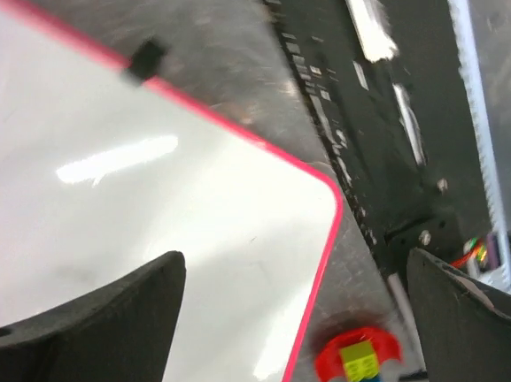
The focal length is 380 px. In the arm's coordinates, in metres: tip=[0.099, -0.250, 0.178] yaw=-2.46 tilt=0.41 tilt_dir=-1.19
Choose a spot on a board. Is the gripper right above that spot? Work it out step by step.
Board: at (95, 201)
Where the gripper would land: (270, 145)
Offset right in the image ≈ -0.103 m
Offset up in the image ≈ -0.009 m
Image right, in the arm's axes = (cos(yaw), sin(yaw)) = (cos(-2.46), sin(-2.46)) = (-0.777, -0.630)
Image up, in the arm's axes = (-sin(yaw), cos(yaw)) = (0.630, -0.777)
Move = offset right · image right + offset up · image up = -0.103 · (-0.777, -0.630) + (-0.009) · (0.630, -0.777) = (0.074, 0.072) m
New position = tip + move = (0.099, -0.250) + (0.074, 0.072) = (0.173, -0.178) m
Length of the move = √(0.074² + 0.072²) = 0.103 m
Lined up (within 0.02 m)? 0.103 ≥ 0.02, so no
